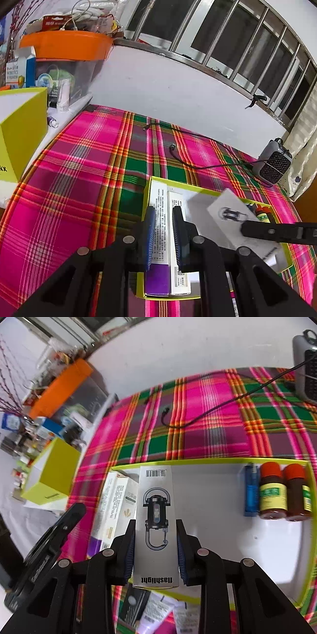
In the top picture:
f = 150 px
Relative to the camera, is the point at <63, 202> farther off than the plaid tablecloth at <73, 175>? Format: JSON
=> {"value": false}
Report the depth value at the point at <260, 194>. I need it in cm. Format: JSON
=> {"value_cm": 33.3}
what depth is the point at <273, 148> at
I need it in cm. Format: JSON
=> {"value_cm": 34.3}
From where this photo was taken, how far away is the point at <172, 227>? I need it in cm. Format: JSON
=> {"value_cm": 14.5}
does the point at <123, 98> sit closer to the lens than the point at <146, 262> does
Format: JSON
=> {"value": false}
